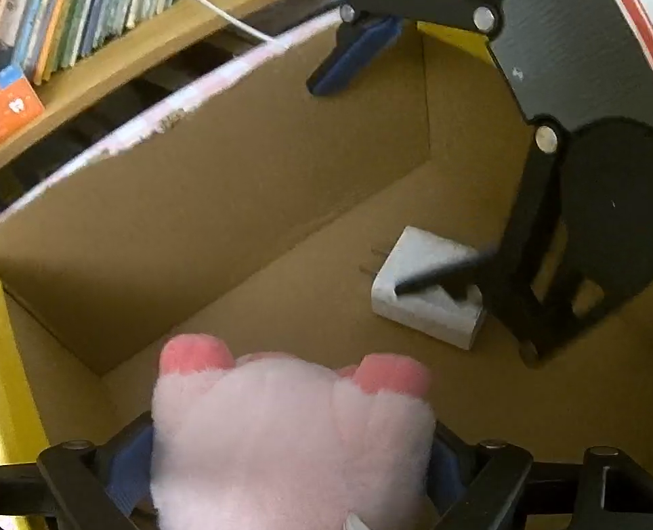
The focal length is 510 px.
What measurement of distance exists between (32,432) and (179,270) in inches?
4.78

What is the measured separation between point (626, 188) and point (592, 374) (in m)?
0.130

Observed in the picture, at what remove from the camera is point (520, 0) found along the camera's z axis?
125mm

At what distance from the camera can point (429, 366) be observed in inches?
9.17

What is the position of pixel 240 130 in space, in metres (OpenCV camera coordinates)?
(-0.036, -0.059, 0.212)

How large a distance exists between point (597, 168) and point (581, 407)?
0.131m

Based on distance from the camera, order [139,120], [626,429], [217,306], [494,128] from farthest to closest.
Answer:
1. [139,120]
2. [217,306]
3. [494,128]
4. [626,429]

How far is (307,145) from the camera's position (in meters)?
0.240

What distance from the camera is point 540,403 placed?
0.704ft

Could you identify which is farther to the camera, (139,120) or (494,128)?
(139,120)

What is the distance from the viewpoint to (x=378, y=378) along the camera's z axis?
0.373 ft

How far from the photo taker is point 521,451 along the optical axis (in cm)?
9.5

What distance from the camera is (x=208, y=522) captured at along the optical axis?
0.095 metres

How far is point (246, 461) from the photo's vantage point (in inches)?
4.02

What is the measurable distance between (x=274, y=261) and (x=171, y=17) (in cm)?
31.5

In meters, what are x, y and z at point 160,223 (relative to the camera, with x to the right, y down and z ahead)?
(-0.073, -0.019, 0.215)

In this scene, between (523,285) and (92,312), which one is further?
(92,312)

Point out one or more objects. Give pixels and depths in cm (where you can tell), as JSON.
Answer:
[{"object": "white cable", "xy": [202, 1]}, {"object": "wooden bookshelf", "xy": [176, 19], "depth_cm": 43.5}, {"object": "pink plush paw", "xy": [284, 426]}, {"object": "white plug block", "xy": [431, 297], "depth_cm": 22.6}]
